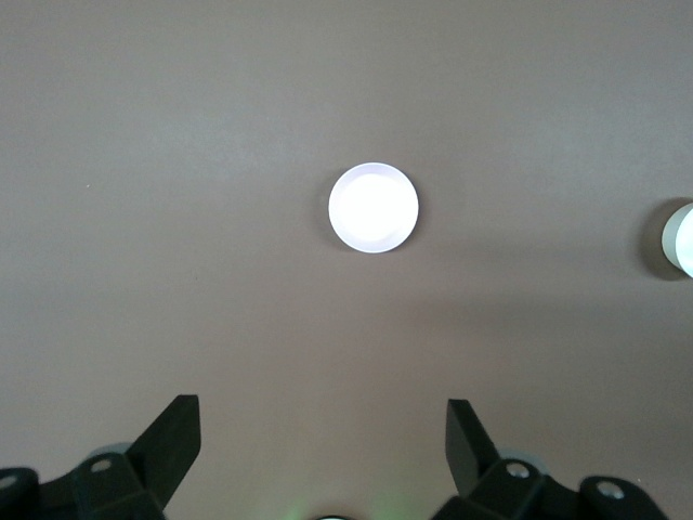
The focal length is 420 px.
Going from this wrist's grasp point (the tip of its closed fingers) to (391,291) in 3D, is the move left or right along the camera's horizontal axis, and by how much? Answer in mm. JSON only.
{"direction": "right", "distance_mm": 72}

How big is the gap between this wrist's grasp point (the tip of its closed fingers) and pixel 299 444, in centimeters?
55.9

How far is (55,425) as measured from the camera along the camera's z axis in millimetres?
683

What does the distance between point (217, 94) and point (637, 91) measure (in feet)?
1.888

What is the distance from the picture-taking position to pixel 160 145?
0.601m

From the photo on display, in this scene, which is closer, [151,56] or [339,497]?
[151,56]

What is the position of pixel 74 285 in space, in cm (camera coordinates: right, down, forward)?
(-42.5, 3.2, 64.2)

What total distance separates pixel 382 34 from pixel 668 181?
17.52 inches

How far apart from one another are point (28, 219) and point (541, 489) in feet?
2.488

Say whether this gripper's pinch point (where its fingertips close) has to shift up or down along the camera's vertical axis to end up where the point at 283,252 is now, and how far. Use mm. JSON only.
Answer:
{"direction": "up", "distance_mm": 80}

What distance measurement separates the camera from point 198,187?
609 mm

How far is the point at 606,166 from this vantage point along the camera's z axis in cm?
58.0

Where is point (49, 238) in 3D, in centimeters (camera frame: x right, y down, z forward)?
(-45.7, -3.9, 63.2)

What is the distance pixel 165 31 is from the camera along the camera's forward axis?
57.5 centimetres

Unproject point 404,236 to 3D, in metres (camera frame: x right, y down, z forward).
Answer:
(0.075, -0.038, 0.575)

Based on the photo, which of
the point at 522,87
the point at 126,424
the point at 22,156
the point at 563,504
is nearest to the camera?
the point at 563,504

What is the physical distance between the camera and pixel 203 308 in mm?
639

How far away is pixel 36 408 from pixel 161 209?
15.74 inches

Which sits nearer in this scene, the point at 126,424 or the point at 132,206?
the point at 132,206

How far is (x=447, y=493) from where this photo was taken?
2.202ft

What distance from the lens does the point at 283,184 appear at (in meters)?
0.604

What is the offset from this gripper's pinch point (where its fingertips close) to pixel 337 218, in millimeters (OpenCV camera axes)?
(-7, -127, 427)

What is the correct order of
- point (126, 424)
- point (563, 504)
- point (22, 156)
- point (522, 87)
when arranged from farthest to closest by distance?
point (126, 424) → point (22, 156) → point (522, 87) → point (563, 504)

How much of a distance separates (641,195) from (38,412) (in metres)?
0.984

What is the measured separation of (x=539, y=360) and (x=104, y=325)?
671 millimetres

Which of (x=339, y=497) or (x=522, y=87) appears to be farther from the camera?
(x=339, y=497)

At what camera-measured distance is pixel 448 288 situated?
2.030ft
